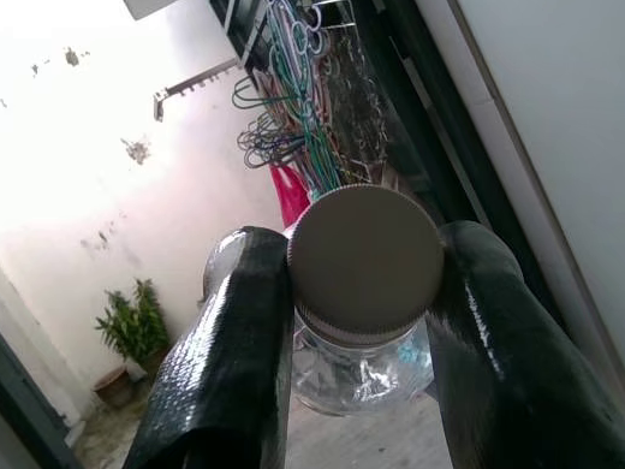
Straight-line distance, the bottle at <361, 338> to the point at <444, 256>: 0.021 m.
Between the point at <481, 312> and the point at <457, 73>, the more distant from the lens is the point at <457, 73>.
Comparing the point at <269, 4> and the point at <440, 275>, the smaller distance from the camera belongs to the point at <440, 275>.
